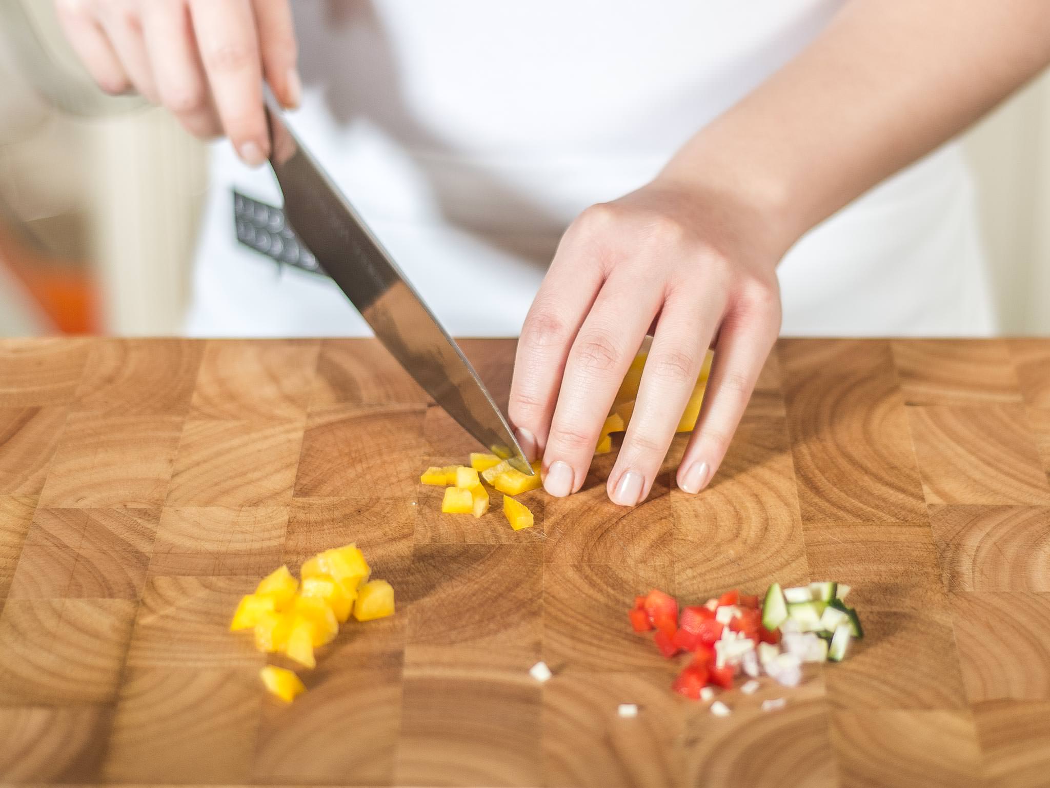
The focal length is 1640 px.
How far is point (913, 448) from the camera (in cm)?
61.3
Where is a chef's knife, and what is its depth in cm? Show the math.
Pixel: (383, 294)
Opposite edges: (267, 105), (522, 471)
Size in the image = √((522 - 267)² + (471 - 105)²) = 446 px
Physical size ≈ 16.5 cm
Distance from the camera = focal length · physical size / size in the image = 1640 · 16.5 / 446 = 60.7 cm
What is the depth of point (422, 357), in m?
0.611
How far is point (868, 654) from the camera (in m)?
0.540
